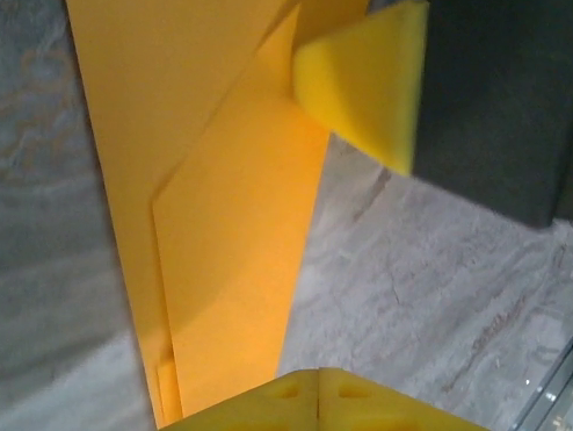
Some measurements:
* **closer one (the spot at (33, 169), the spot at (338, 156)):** The spot at (33, 169).
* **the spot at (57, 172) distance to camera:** 9 centimeters.
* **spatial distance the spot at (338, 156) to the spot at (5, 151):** 8 centimeters.
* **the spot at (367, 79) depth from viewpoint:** 10 centimeters.
